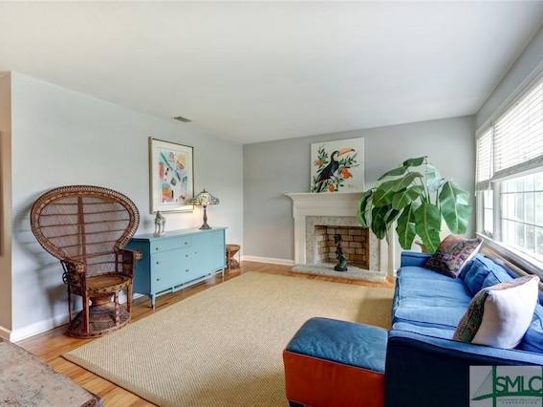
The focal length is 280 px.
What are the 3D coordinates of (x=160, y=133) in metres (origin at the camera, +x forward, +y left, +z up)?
(3.93, 1.57, 0.98)

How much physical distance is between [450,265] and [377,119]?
7.52ft

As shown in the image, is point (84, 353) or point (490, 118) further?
point (490, 118)

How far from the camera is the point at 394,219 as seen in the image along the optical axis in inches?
154

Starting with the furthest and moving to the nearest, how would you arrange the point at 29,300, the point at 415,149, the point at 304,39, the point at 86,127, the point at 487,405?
the point at 415,149
the point at 86,127
the point at 29,300
the point at 304,39
the point at 487,405

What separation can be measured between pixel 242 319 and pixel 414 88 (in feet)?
9.86

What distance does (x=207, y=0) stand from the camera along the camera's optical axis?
5.33 feet

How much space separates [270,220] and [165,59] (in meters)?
3.72

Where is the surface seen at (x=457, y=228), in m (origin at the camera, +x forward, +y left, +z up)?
(3.36, -2.14, -0.29)

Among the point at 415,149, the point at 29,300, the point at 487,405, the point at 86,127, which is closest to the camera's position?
the point at 487,405

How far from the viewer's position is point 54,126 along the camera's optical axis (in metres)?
2.76

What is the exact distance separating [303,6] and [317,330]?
1.95 metres

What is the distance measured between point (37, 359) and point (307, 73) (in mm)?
2635

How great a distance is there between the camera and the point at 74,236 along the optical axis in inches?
110

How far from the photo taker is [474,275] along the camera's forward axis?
2.44 meters

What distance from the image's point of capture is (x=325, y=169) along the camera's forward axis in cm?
504

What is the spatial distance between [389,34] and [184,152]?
321cm

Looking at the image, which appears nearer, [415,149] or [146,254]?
[146,254]

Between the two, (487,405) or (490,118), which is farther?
(490,118)

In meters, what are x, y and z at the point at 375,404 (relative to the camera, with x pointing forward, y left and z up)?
(1.33, -0.48, -0.93)

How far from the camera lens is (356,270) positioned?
187 inches

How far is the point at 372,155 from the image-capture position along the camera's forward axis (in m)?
4.71

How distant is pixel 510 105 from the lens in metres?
2.63
